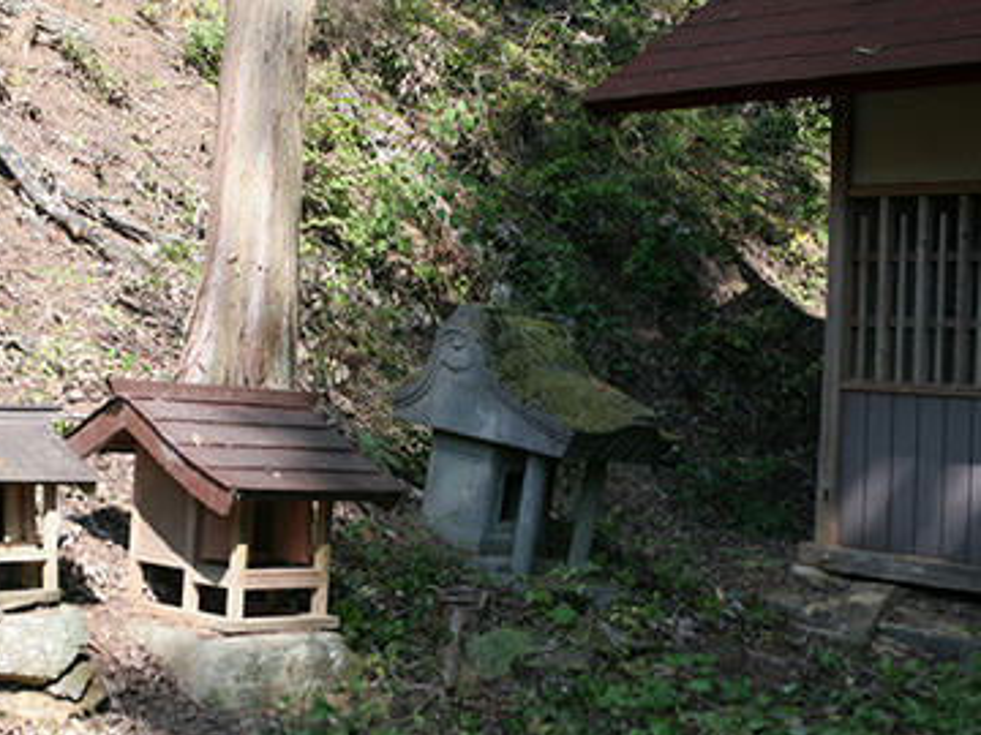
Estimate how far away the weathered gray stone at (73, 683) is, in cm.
535.2
